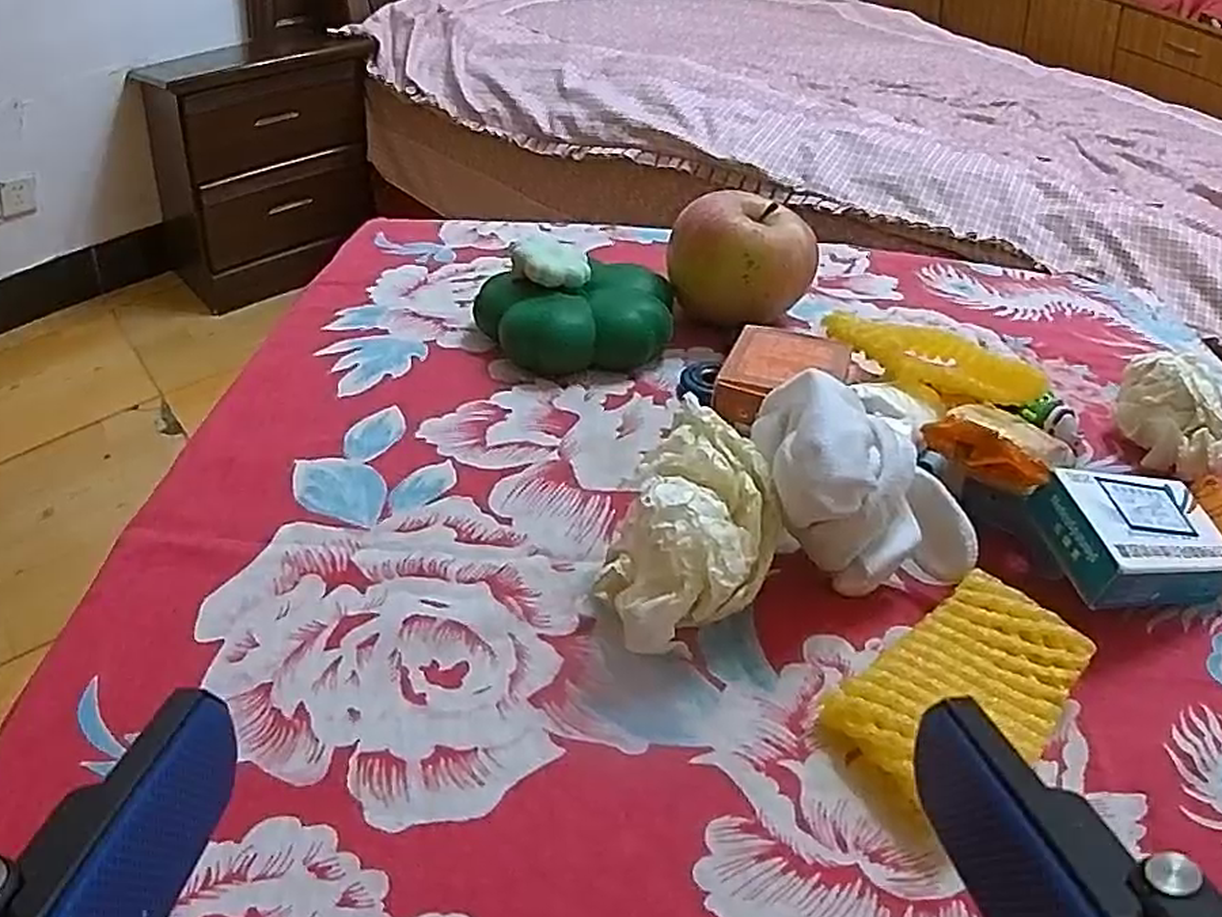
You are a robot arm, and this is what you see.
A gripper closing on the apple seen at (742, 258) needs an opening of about 0.072 m.
